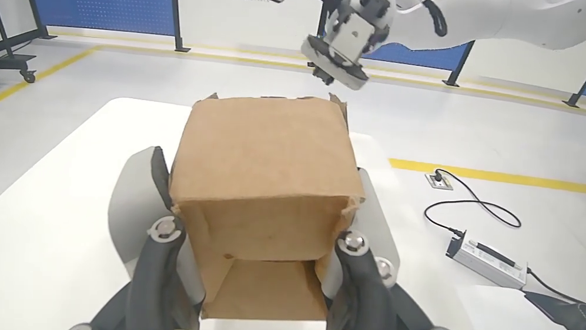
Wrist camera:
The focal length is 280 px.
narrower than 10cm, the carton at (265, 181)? Yes.
